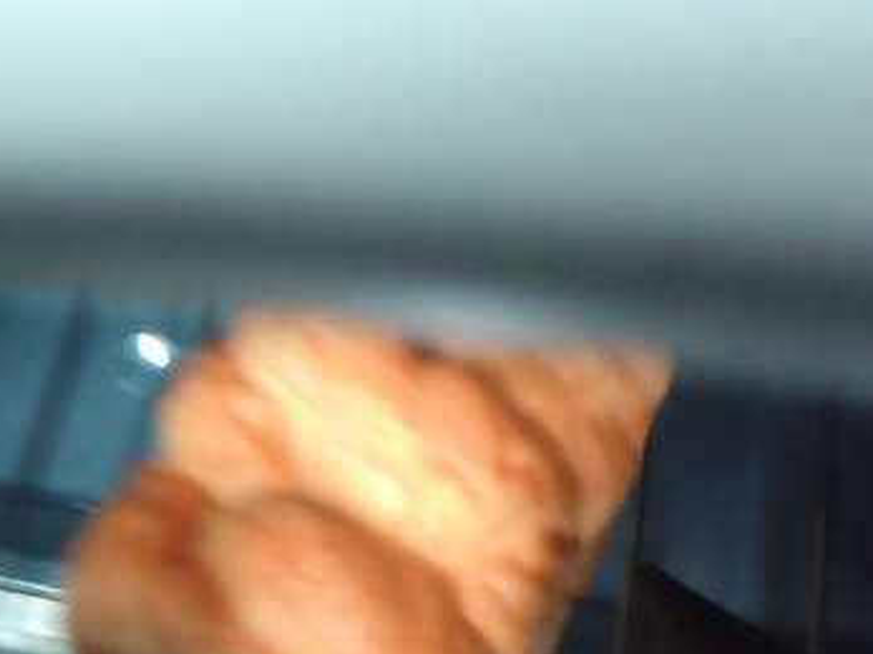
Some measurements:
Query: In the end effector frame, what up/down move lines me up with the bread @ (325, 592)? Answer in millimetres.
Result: 3 up
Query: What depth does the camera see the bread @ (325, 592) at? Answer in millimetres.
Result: 120
